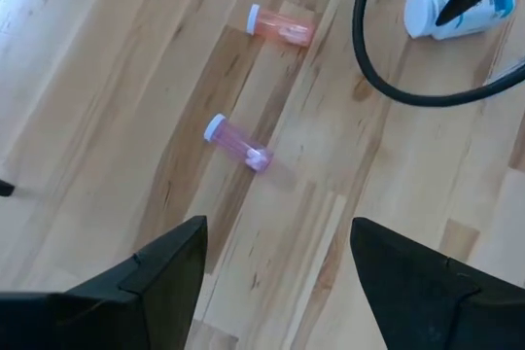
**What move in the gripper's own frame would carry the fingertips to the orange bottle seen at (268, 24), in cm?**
right: 0.1, up: 9.3, forward: 25.7

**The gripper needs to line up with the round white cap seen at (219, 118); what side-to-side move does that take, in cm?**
left: 4.5

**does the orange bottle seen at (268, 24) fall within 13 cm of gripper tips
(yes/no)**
No.

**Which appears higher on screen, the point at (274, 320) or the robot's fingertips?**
The robot's fingertips.

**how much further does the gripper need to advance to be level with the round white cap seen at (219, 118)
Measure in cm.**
18.9

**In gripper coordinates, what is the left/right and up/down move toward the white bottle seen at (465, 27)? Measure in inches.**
right: 7.4, up: 3.5

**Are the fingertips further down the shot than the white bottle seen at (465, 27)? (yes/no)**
Yes.

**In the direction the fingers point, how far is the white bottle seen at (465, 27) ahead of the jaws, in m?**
0.233

